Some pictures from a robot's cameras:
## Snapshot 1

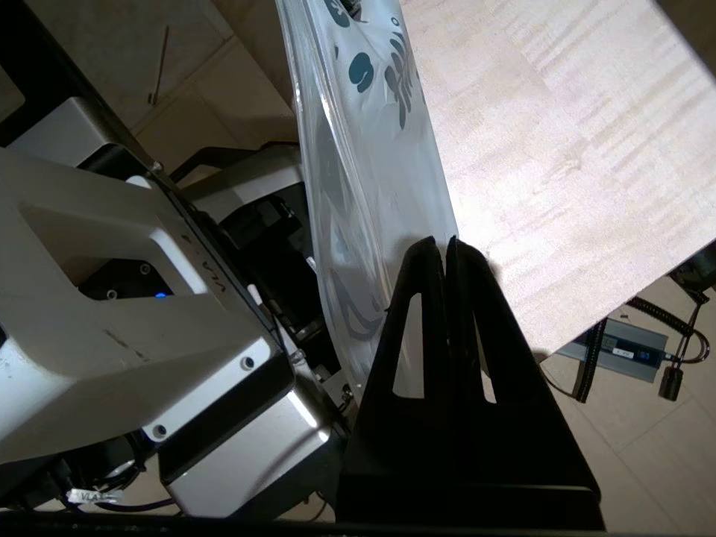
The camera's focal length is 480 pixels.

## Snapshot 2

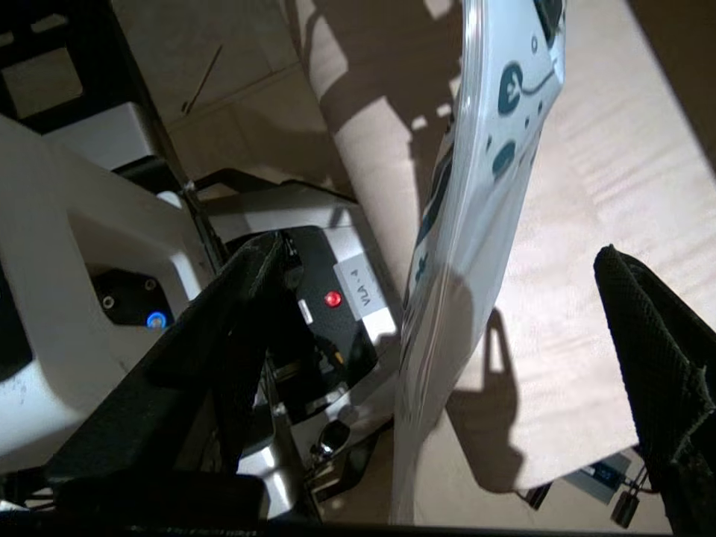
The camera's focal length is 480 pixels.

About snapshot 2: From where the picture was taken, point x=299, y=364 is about 85.4 cm away.
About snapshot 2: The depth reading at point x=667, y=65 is 28.6 cm.
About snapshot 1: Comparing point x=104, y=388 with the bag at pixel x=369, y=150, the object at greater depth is point x=104, y=388.
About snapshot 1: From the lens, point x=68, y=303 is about 22.9 cm away.
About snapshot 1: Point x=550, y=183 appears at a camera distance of 27.5 cm.
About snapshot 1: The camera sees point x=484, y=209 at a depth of 28.2 cm.
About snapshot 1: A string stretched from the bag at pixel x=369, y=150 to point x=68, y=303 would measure 16.0 cm.
